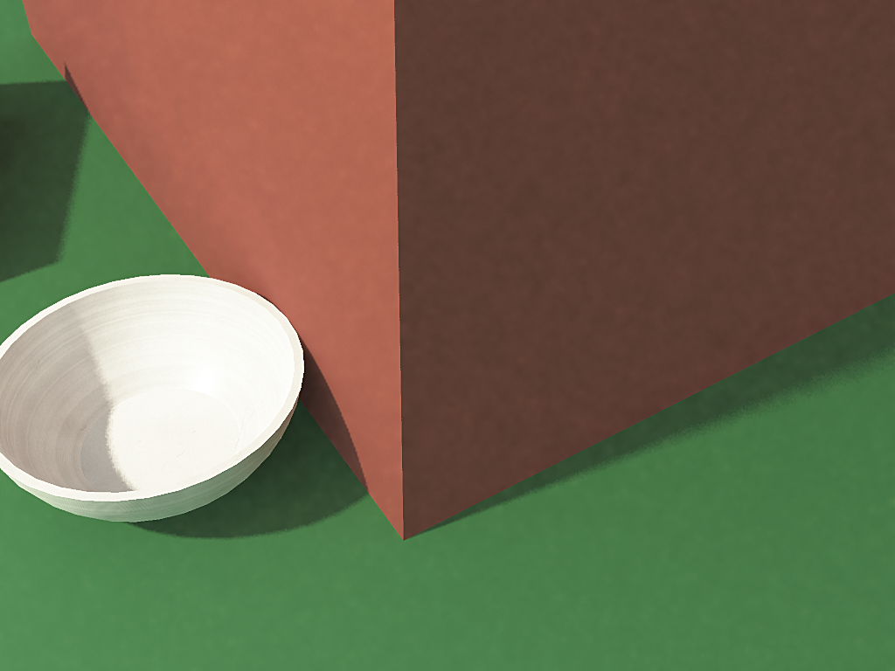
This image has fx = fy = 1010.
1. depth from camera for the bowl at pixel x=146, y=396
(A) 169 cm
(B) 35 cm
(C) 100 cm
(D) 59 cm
B
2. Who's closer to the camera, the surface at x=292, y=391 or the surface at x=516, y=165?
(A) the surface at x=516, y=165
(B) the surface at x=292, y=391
A
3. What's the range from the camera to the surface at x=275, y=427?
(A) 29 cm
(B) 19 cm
A
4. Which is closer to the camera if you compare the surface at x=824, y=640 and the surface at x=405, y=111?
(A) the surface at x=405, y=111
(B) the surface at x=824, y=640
A
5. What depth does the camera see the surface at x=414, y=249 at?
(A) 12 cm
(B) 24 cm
B
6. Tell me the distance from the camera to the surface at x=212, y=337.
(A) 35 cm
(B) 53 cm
A
